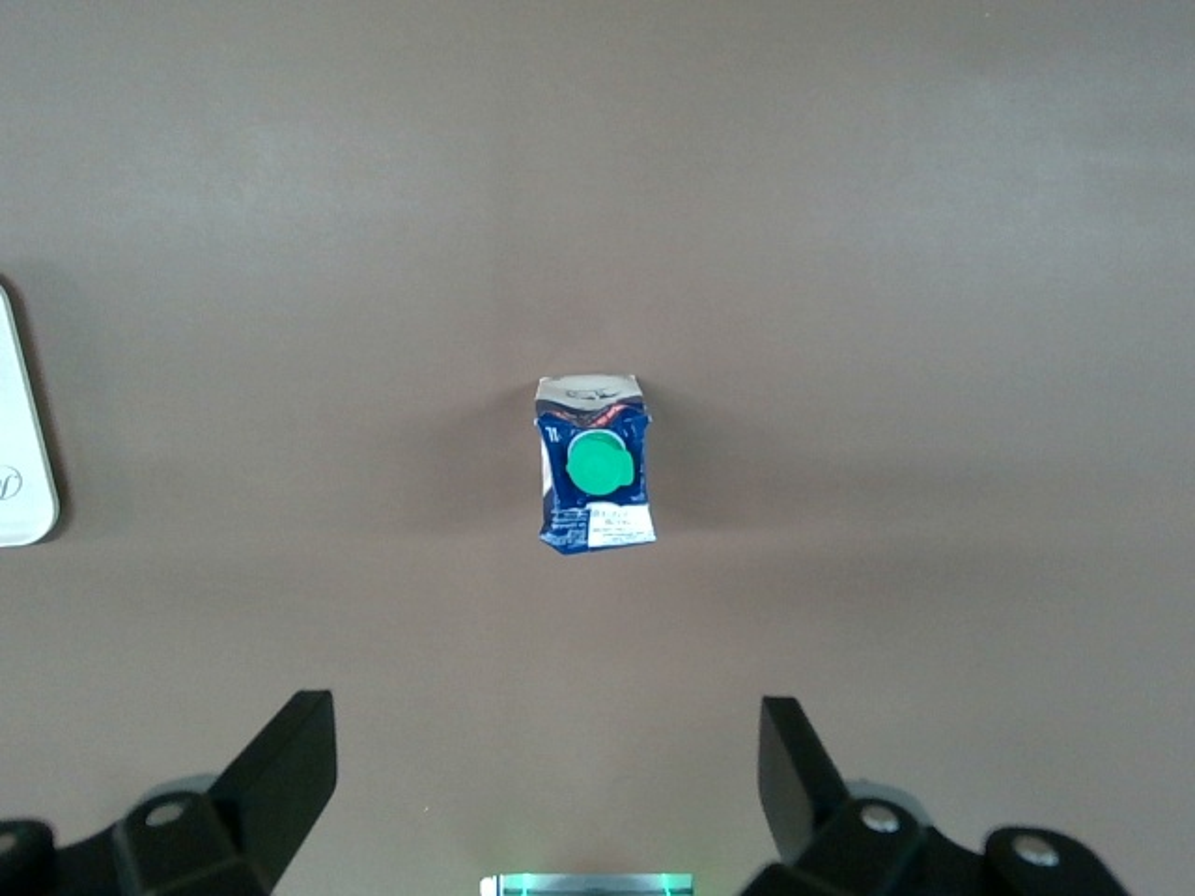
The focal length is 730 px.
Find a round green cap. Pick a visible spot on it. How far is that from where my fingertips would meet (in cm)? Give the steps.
Where the fingertips would meet: at (554, 713), depth ≈ 16.4 cm
Round green cap: at (600, 465), depth ≈ 37.8 cm
Ahead = object depth − fingertip depth = 37.8 − 16.4 = 21.4 cm
Right of the fingertips ≈ 1.0 cm
Down from the fingertips ≈ -5.2 cm
Straight-line distance = √(ahead² + right² + down²) = √(21.4² + 1.0² + (-5.2)²) = 22.0 cm
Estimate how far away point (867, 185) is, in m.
0.539
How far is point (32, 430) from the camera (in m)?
0.557
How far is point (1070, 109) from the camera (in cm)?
53.1
